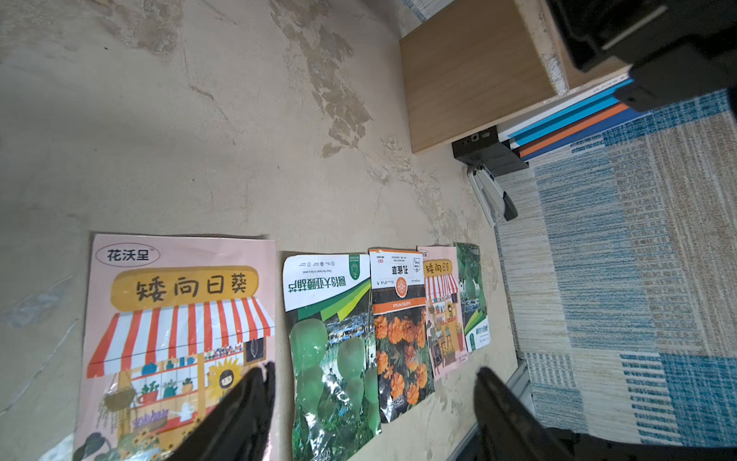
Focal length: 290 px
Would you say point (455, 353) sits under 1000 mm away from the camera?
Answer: yes
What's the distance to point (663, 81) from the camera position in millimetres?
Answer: 104
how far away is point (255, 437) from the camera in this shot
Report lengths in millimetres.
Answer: 74
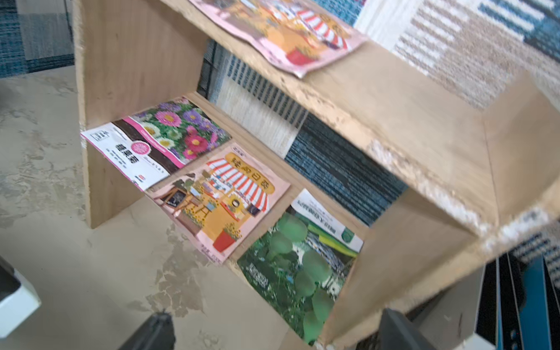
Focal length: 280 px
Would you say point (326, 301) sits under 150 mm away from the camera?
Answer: no
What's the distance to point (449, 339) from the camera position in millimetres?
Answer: 316
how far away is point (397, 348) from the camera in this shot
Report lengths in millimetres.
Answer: 85
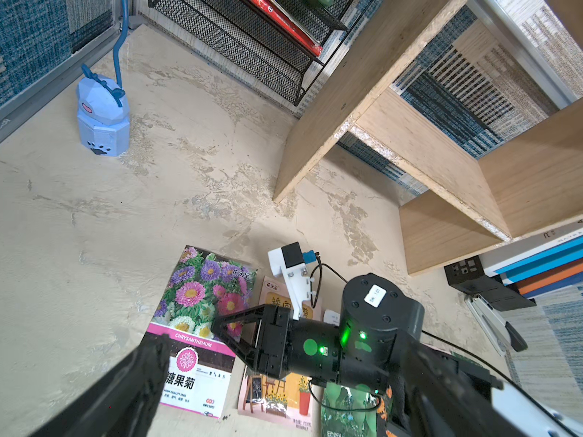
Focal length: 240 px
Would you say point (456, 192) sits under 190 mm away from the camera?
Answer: no
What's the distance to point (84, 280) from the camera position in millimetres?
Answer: 277
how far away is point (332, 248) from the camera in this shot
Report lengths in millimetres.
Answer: 511
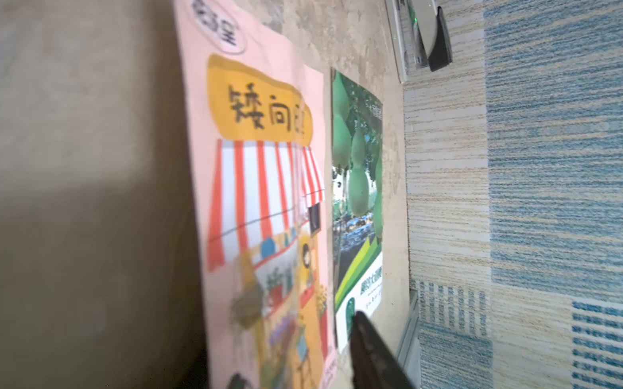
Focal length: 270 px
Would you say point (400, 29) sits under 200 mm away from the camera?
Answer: no
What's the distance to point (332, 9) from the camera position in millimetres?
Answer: 172
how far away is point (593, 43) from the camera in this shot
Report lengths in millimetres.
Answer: 324
